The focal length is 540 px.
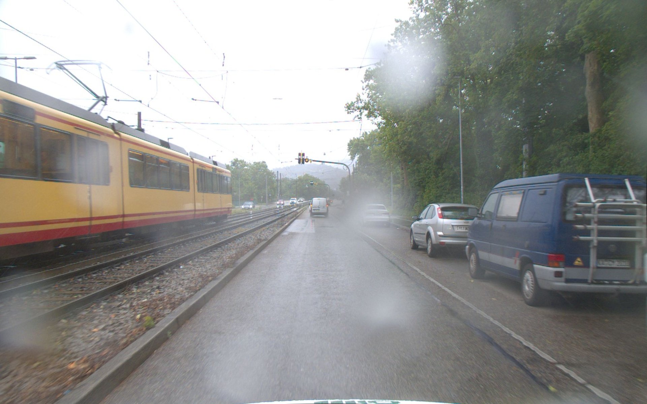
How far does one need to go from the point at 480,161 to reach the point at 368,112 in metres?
29.2

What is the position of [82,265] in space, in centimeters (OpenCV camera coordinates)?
(-568, 148, 1256)

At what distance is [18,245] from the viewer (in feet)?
36.9

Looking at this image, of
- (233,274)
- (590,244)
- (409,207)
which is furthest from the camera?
(409,207)

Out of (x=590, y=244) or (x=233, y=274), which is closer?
(x=590, y=244)

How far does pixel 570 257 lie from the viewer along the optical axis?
718 cm

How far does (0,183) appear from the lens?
10103 mm

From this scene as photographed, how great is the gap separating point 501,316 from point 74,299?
6.44 meters

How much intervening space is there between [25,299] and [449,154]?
38237 millimetres

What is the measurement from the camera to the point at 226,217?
36504 millimetres

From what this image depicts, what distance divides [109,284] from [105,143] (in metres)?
6.51

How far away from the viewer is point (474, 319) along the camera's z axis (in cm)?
723

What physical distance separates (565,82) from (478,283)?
14287 millimetres

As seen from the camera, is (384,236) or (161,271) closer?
(161,271)

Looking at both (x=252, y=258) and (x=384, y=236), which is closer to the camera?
(x=252, y=258)

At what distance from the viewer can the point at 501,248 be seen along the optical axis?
9798 millimetres

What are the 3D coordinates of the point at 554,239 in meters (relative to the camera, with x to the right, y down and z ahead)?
(3.23, 0.56, 7.78)

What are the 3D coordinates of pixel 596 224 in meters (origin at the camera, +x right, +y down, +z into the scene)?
(3.70, 0.34, 7.52)

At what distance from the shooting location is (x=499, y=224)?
9.92 metres

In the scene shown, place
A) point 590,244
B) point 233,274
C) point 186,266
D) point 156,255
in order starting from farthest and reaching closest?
point 156,255
point 186,266
point 233,274
point 590,244

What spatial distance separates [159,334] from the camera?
18.9 feet

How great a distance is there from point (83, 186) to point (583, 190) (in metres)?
11.4

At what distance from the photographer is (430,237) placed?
15.4 metres
